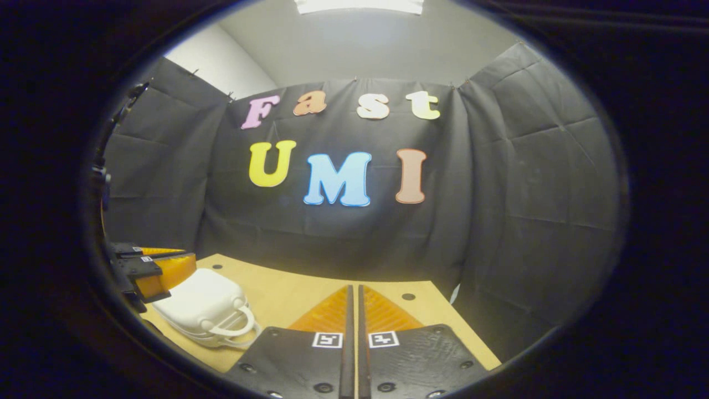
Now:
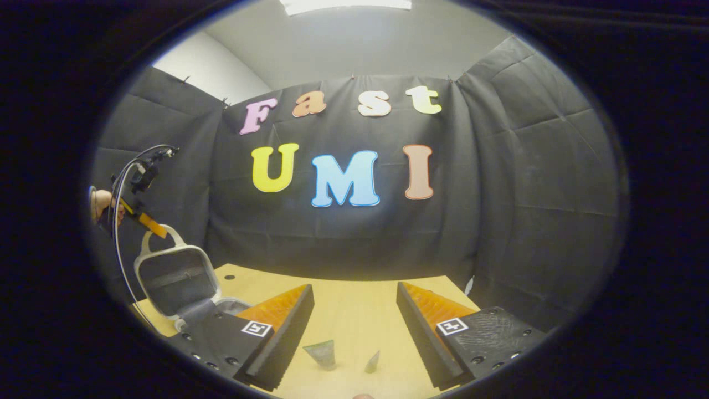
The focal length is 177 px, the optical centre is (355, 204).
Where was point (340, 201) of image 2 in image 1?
[331, 200]
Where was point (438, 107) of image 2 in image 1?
[437, 113]
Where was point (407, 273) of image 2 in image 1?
[393, 275]
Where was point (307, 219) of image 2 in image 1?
[297, 215]
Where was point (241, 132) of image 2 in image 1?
[242, 126]
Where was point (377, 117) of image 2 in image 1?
[375, 120]
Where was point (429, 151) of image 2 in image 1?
[423, 156]
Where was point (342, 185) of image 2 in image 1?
[334, 185]
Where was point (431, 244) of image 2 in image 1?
[418, 248]
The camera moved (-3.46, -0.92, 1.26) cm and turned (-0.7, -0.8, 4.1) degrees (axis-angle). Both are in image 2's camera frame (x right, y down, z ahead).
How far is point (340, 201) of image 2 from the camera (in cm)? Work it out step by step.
Same point in image 1: (331, 200)
Lens distortion: small
Corrected for the turn = (331, 200) rotated by (0.7, 0.8, -4.1) degrees = (333, 199)
Parallax in x = 333 − 340 = -7 px, too small to triangulate
Depth ≈ 84.3 cm
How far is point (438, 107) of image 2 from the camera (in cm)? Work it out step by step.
Same point in image 1: (437, 113)
Lens distortion: too large to triangulate
Depth ≈ 79.3 cm
